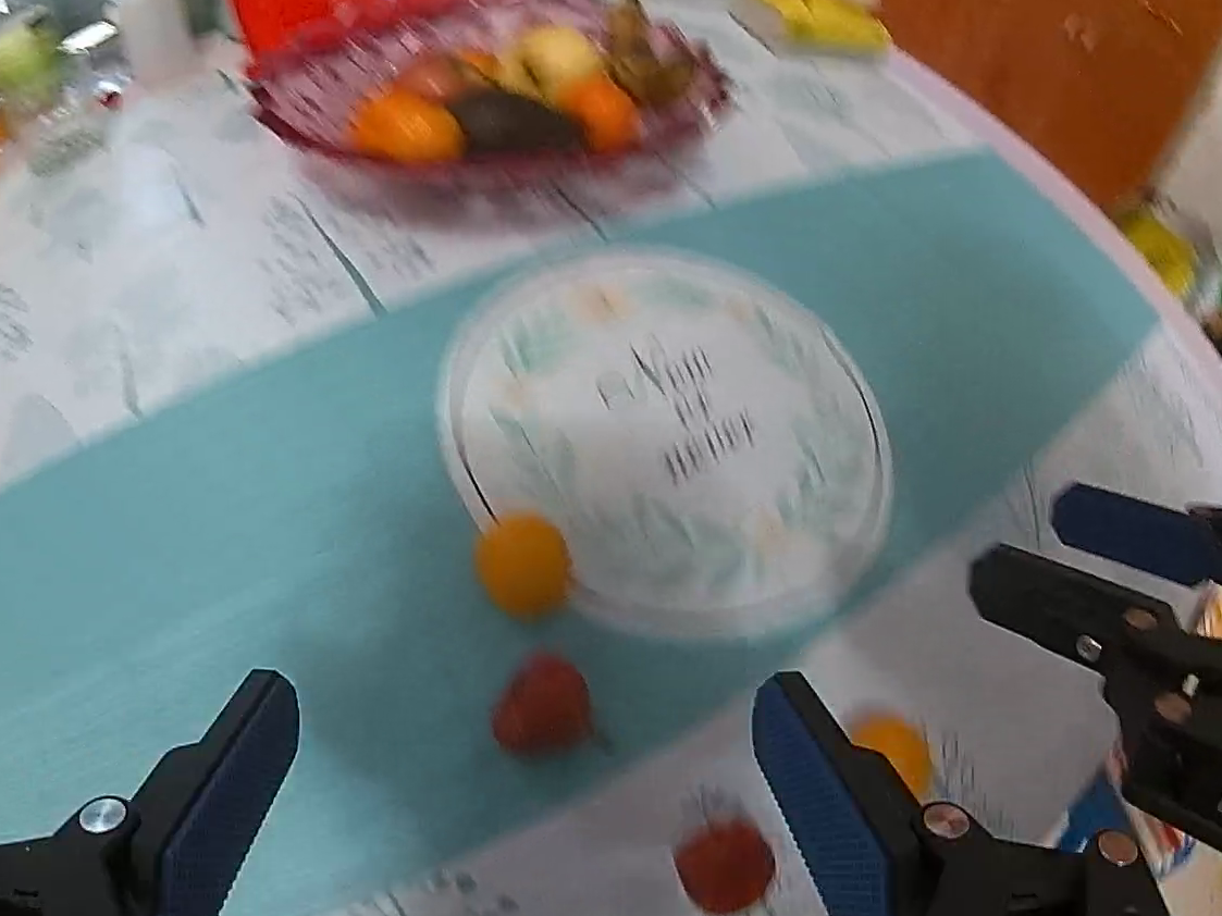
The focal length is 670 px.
Q1. Which of the small red fruit at pixel <724, 863> or the orange at pixel <523, 554> would come nearer the other if slid rightward in the camera's view?
A1. The orange

Q2. Which way, right or left in the camera's view, would the small red fruit at pixel <724, 863> move if kicked on the side turned away from the orange at pixel <523, 554>?
A2. Left

